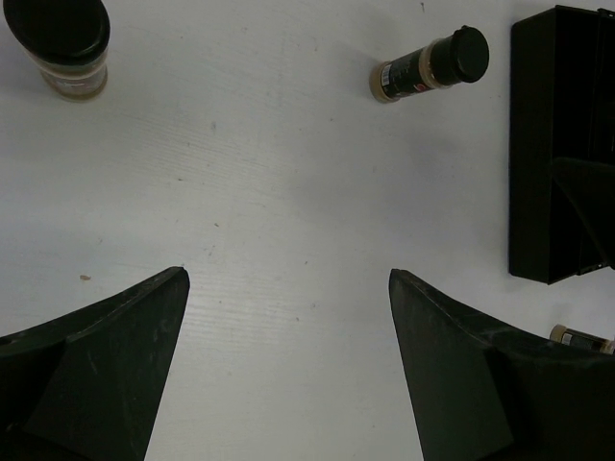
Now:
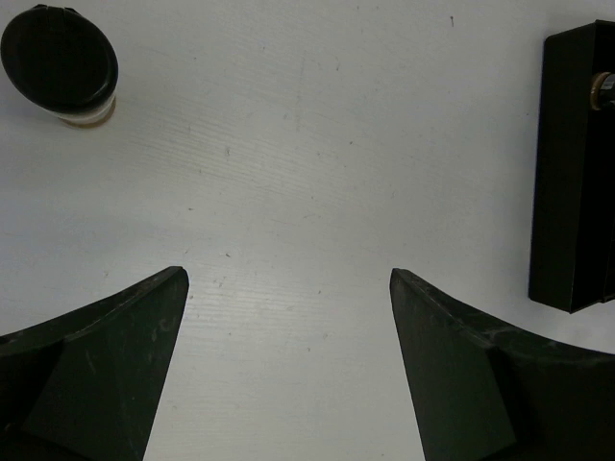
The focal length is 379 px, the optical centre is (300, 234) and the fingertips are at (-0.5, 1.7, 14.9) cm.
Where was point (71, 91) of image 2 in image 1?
[65, 41]
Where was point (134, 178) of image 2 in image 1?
[125, 149]
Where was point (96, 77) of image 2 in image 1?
[89, 32]
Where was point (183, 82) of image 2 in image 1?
[170, 59]
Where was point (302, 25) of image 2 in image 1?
[281, 8]
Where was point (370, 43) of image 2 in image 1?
[346, 26]
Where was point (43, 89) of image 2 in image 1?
[39, 36]
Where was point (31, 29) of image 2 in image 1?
out of view
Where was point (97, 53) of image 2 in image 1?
[91, 8]
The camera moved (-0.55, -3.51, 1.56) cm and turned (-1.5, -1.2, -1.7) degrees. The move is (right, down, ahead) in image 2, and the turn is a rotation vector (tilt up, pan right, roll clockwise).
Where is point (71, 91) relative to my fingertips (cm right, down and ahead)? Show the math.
Match in image 1: (65, 41)
Lens distortion: small
With the camera's turn undone = (65, 41) rotated by (1.5, 1.2, 1.7) degrees = (79, 24)
Shift in y = 24 - 91 = -67 px
Pixels from centre = 24 - 234 = -210 px
Depth = (focal length · move down - pixels from centre · move ahead) / shift = (379 · (-3.51) - (-210) · 1.56) / (-67) = (-1330.29 - (-327.6)) / (-67) = -1002.69 / (-67) = 15.0 cm
Right of the camera = (x - centre x) · depth / focal length = (71 - 300) · 15.0 / 379 = -9.1 cm
Down from the camera = (y - centre y) · depth / focal length = (91 - 234) · 15.0 / 379 = -5.7 cm
Offset = (right, down, depth) - fingertips = (-9.1, -5.7, 15.0) - (-0.5, 1.7, 14.9) = (-8.6, -7.4, 0.1) cm
Between the fingers? no
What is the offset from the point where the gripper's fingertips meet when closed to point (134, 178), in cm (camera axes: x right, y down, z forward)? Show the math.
Match in image 1: (125, 149)
Lens distortion: small
With the camera's turn undone = (125, 149) rotated by (1.5, 1.2, 1.7) degrees = (136, 134)
Shift in y = 134 - 178 = -44 px
Pixels from centre = 134 - 234 = -100 px
Depth = (focal length · move down - pixels from centre · move ahead) / shift = (379 · (-3.51) - (-100) · 1.56) / (-44) = (-1330.29 - (-156)) / (-44) = -1174.29 / (-44) = 26.7 cm
Right of the camera ≈ -11.8 cm
Down from the camera ≈ -4.0 cm
Offset = (right, down, depth) - fingertips = (-11.8, -4.0, 26.7) - (-0.5, 1.7, 14.9) = (-11.3, -5.7, 11.8) cm
Between the fingers? no
